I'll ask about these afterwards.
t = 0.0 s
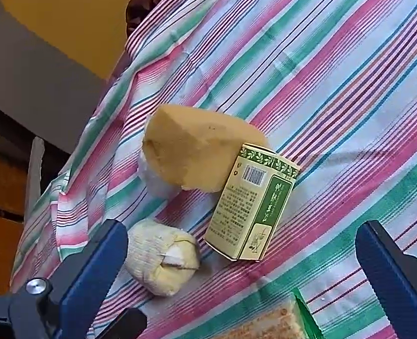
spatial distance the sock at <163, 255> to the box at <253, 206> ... 8 cm
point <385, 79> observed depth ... 16 cm
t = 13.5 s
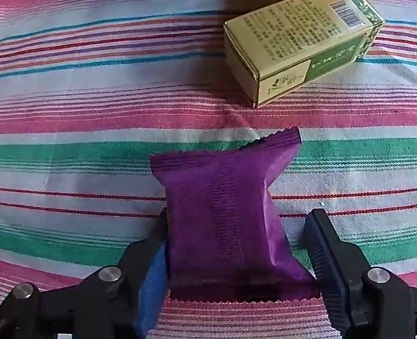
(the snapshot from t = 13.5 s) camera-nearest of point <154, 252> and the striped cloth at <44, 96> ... point <154, 252>
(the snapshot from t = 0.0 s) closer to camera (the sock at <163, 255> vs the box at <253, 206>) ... the box
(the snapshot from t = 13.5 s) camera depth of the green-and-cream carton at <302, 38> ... 11 cm
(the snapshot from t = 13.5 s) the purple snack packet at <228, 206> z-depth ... 10 cm
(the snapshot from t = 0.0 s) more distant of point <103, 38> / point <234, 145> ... point <103, 38>
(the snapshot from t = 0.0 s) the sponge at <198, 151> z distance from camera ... 17 cm
